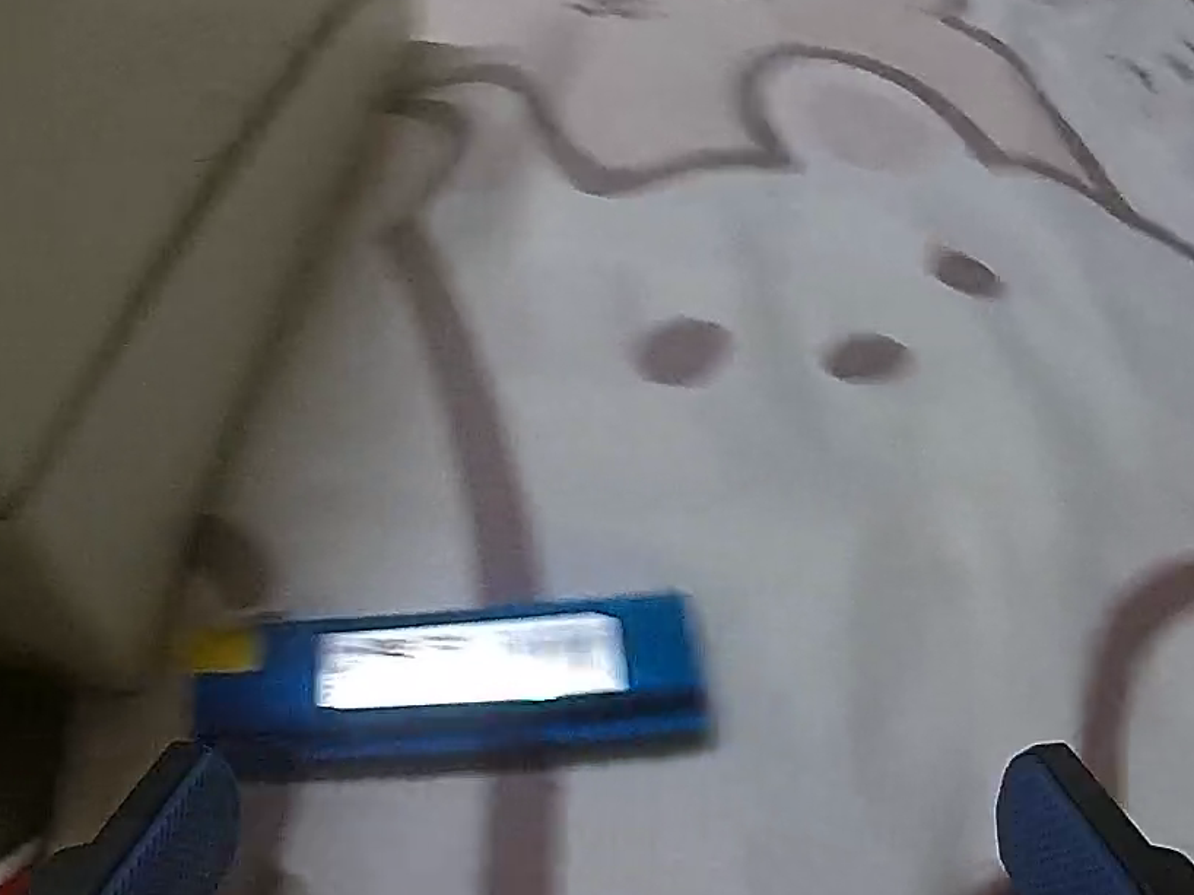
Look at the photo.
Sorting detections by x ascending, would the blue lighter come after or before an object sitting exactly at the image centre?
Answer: Before.
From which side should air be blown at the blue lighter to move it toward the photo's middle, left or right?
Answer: Left.
